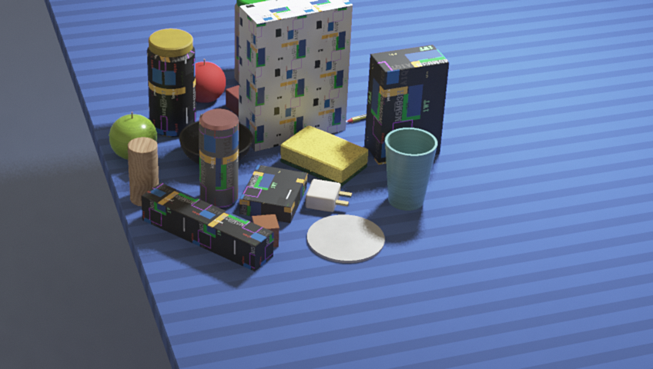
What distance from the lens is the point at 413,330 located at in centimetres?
171.0

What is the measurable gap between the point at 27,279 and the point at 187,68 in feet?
3.515

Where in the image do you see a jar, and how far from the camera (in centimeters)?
(171, 81), 199.9 centimeters

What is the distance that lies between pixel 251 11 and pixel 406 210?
353 millimetres

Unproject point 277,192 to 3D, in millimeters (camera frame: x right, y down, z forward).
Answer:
(-67, 11, 1902)

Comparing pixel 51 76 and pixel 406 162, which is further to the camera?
pixel 51 76

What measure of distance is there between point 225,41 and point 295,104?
338mm

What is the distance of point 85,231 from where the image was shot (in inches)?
120.47

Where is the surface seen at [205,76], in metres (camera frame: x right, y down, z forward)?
(-0.185, -0.165, 2.108)

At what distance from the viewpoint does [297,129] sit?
2051mm

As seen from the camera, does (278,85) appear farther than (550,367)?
Yes

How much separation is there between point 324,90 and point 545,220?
1.241 ft

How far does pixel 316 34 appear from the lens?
1.975 meters

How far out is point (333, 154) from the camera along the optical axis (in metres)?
1.979

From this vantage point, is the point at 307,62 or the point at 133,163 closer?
the point at 133,163

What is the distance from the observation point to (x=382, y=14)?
7.940ft

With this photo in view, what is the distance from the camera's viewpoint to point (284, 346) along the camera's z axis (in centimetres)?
167.6

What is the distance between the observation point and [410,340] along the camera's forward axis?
1.695 m
